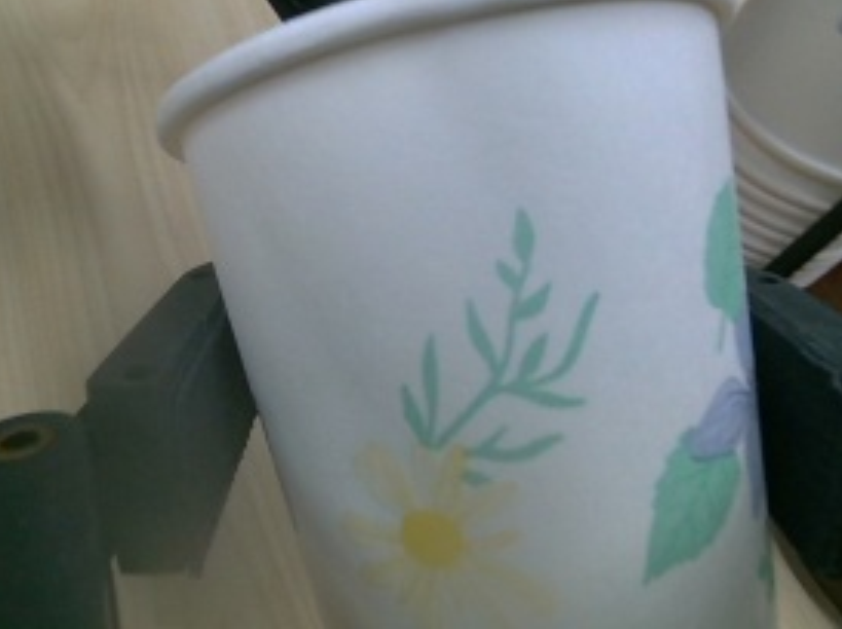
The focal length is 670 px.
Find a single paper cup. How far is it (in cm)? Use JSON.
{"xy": [488, 306], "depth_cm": 5.9}
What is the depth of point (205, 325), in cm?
8.0
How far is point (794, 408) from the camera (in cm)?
7.6
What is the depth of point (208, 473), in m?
0.076
